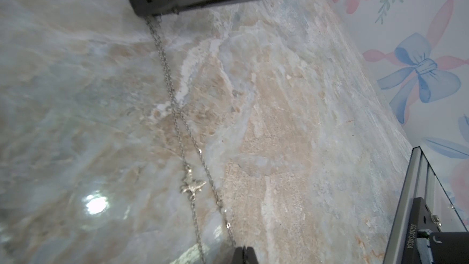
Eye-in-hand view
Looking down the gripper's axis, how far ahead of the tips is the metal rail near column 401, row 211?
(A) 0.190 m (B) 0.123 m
(B)
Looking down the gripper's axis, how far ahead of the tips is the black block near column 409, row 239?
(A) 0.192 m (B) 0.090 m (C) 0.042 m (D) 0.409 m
(B)
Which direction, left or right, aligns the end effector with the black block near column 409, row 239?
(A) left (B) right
(B)
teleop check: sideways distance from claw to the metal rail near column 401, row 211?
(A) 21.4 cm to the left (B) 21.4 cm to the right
(B)
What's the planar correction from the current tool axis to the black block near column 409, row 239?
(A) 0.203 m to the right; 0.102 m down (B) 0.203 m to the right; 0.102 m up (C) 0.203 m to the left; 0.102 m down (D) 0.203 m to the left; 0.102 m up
(A)
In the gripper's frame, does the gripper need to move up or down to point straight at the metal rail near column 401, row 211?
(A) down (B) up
(A)
